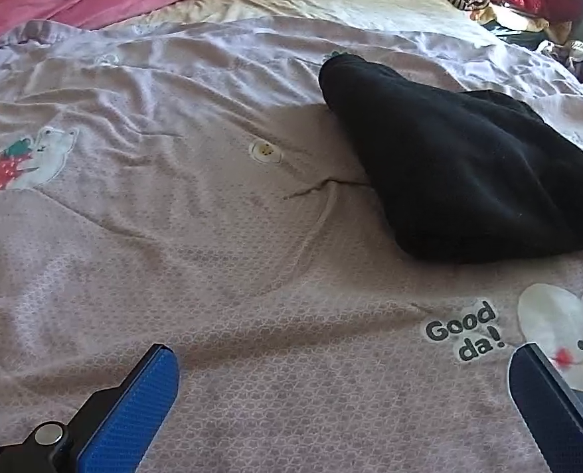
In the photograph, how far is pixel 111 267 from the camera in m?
0.230

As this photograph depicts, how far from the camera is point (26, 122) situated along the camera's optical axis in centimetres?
35.4

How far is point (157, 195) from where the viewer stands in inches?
11.24

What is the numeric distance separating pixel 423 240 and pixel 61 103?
391 mm

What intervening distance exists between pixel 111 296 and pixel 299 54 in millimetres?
415

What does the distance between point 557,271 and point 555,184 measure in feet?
0.201

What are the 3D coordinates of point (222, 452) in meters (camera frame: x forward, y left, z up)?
(0.157, 0.032, -0.092)

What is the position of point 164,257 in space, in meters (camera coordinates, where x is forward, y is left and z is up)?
(0.239, 0.077, -0.013)

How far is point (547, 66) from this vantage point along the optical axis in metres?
0.619

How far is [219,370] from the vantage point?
18.4cm

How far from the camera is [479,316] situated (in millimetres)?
209

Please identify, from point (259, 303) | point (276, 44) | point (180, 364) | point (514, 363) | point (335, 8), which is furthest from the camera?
point (335, 8)

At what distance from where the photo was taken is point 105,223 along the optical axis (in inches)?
10.23

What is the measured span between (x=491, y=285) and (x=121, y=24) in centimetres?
85.5

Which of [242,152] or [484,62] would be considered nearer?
[242,152]

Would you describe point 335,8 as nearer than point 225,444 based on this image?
No

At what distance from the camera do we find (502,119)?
0.275m

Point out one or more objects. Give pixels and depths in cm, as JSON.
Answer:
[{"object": "lilac bedspread", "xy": [210, 247], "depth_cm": 24.8}, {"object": "black garment", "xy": [467, 168], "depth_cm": 22.3}]
